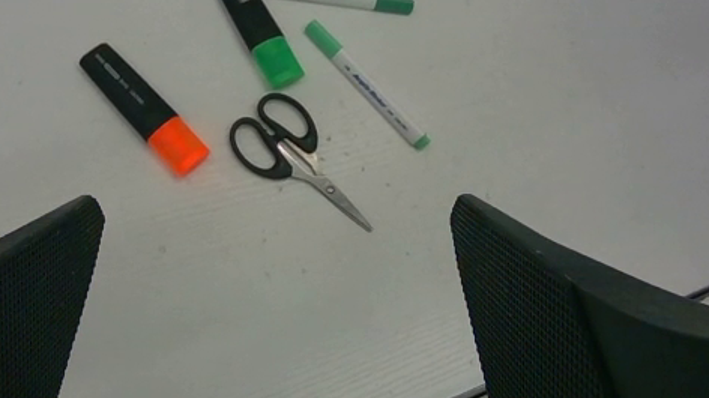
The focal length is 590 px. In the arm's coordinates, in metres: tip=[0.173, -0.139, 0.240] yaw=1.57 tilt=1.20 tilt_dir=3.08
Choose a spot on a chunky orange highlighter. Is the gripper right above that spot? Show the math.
Chunky orange highlighter: at (114, 75)
Going straight down, the gripper lands at: (224, 308)
Offset right in the picture ~ -0.079 m
Offset up in the picture ~ 0.144 m
Picture right, in the arm's axes = (cos(yaw), sin(yaw)) = (cos(1.57), sin(1.57)) = (0.001, 1.000)
Picture up, in the arm's axes = (-sin(yaw), cos(yaw)) = (-1.000, 0.001)
Move = offset right * picture right + offset up * picture up = -0.079 * (0.001, 1.000) + 0.144 * (-1.000, 0.001) = (-0.144, -0.079) m
Goal = tip + move = (0.173, -0.139) + (-0.144, -0.079) = (0.029, -0.218) m
Distance to move = sqrt((-0.144)**2 + (-0.079)**2) = 0.164 m
Lined up (within 0.02 m)? 0.164 >= 0.02, so no
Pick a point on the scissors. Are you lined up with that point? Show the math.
Scissors: at (295, 150)
Going straight down, the gripper lands at: (224, 308)
Offset right in the picture ~ 0.043 m
Offset up in the picture ~ 0.104 m
Picture right, in the arm's axes = (cos(yaw), sin(yaw)) = (cos(1.57), sin(1.57)) = (0.001, 1.000)
Picture up, in the arm's axes = (-sin(yaw), cos(yaw)) = (-1.000, 0.001)
Move = offset right * picture right + offset up * picture up = 0.043 * (0.001, 1.000) + 0.104 * (-1.000, 0.001) = (-0.104, 0.043) m
Goal = tip + move = (0.173, -0.139) + (-0.104, 0.043) = (0.069, -0.096) m
Distance to move = sqrt((-0.104)**2 + 0.043**2) = 0.113 m
Lined up (within 0.02 m)? 0.113 >= 0.02, so no
